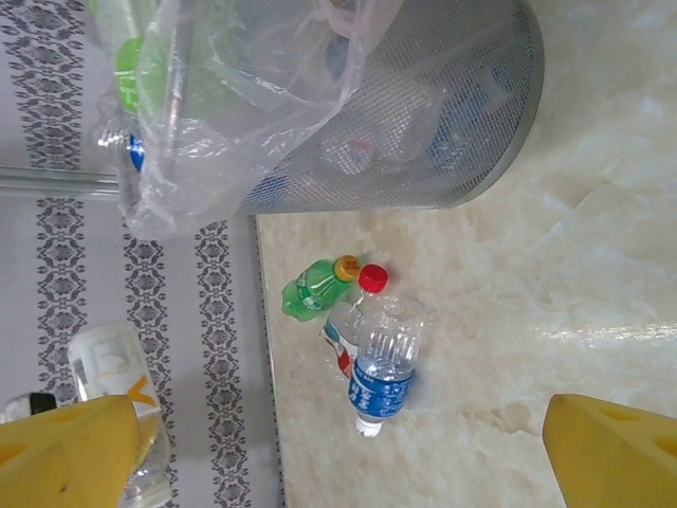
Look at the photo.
Tell me: does a rightward step of the gripper take it toward the white-capped bottle near column 107, row 357? -> No.
To avoid a collision with the lime-label bottle near column 309, row 295, should the gripper sidestep left or right? -> Right.
If we drive the gripper forward 70 cm, do the fingertips stop short of the point where they'd be even with the lime-label bottle near column 309, row 295? -> No.
